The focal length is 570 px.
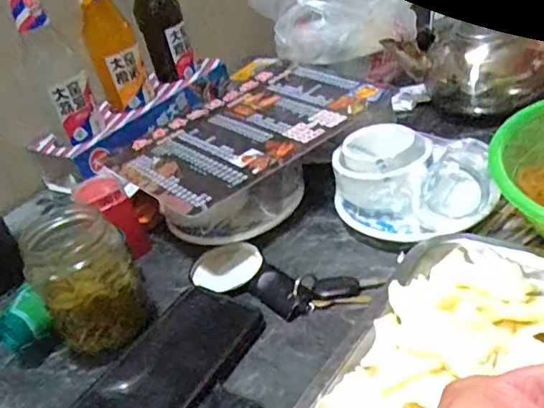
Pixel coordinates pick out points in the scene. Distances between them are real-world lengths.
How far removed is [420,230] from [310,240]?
0.334 ft

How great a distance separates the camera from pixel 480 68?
63.0 cm

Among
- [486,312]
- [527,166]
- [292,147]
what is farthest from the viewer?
[292,147]

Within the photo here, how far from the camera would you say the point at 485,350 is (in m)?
0.360

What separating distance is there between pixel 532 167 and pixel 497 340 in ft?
0.600

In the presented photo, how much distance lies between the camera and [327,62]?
27.98 inches

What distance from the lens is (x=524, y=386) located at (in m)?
0.258

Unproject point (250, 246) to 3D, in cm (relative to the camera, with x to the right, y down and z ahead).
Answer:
(-2.1, 4.1, 55.2)

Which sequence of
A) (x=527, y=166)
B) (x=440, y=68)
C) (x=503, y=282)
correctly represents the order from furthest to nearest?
1. (x=440, y=68)
2. (x=527, y=166)
3. (x=503, y=282)

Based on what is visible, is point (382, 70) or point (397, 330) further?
point (382, 70)

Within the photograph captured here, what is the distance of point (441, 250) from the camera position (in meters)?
0.458

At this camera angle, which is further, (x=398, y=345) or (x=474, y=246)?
(x=474, y=246)

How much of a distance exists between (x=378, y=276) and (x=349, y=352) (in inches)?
3.78

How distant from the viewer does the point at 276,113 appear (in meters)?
0.620

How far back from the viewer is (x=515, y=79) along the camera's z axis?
0.611m

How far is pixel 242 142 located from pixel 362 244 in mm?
164

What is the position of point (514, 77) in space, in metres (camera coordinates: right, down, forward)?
(0.259, -0.135, 0.610)

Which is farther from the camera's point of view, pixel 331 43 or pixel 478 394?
pixel 331 43

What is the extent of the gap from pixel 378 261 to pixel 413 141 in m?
0.113

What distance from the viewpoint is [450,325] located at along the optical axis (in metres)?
0.374

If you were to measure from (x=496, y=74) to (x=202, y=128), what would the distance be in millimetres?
324

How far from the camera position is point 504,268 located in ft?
1.437

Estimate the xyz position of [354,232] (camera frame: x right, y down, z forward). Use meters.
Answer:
(0.077, 0.026, 0.531)
